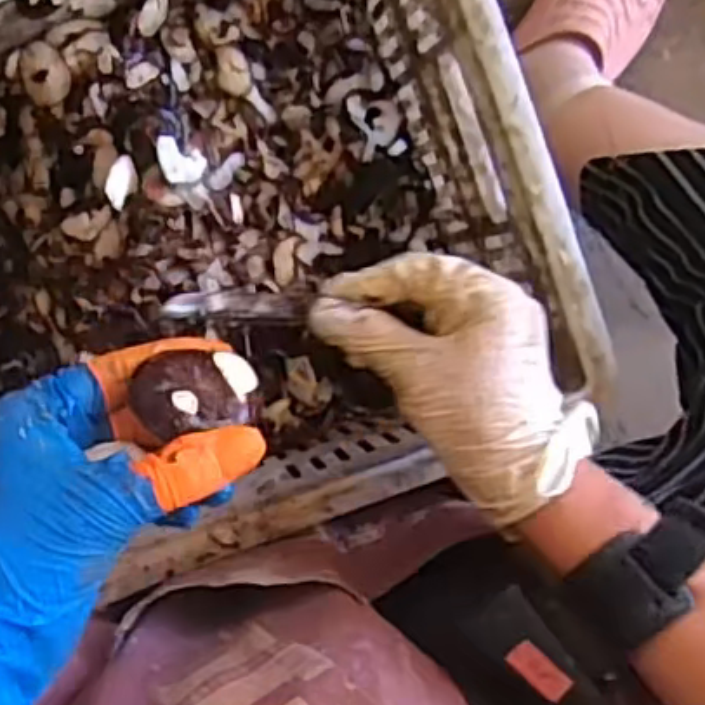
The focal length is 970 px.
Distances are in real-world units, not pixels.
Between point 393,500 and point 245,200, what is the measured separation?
191 millimetres

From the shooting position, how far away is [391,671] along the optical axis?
404 millimetres

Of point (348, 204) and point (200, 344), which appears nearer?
point (200, 344)

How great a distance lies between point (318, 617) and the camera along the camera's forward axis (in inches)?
17.23

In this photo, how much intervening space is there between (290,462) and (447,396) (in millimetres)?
188

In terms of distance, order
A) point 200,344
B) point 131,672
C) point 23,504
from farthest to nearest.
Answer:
point 131,672 → point 200,344 → point 23,504

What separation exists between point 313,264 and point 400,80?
0.433 feet

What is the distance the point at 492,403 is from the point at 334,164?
25.4 centimetres

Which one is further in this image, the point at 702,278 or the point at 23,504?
the point at 702,278

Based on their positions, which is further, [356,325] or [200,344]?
[356,325]

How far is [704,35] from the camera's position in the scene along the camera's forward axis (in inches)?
32.95

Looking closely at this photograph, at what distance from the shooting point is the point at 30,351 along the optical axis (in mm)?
602

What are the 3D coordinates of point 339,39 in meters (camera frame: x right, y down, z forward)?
(-0.012, -0.196, 0.627)

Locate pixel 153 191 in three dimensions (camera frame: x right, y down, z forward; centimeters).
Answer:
(-10.8, -8.6, 51.4)

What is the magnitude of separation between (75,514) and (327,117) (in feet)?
1.222

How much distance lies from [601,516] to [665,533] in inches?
0.91

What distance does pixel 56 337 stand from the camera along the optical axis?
1.896ft

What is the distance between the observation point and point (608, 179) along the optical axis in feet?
2.025

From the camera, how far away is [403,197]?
2.088ft

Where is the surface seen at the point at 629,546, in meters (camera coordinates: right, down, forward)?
(0.100, 0.073, 0.384)

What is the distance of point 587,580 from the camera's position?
407 millimetres

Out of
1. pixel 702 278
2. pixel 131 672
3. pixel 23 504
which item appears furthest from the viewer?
pixel 702 278

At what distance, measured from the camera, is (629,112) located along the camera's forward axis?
663 mm
